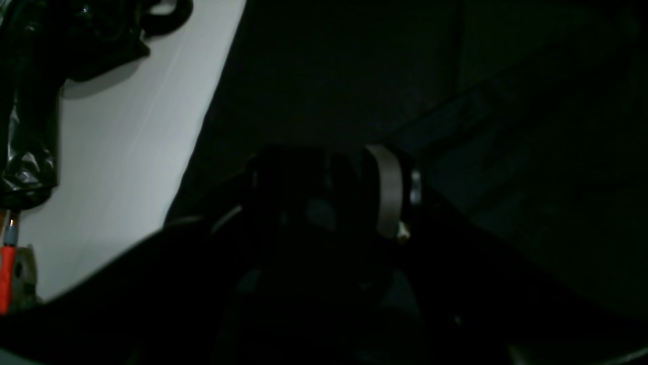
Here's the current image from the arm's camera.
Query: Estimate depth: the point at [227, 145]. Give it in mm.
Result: That's 248 mm.
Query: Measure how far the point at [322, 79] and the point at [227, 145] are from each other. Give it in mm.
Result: I get 106 mm.
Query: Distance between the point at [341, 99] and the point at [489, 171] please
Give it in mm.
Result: That's roughly 131 mm.
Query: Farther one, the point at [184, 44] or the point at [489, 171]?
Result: The point at [184, 44].
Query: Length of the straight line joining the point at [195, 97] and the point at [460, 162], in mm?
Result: Best guess: 254 mm.
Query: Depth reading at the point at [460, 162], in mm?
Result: The camera is 207 mm from the point at [460, 162].
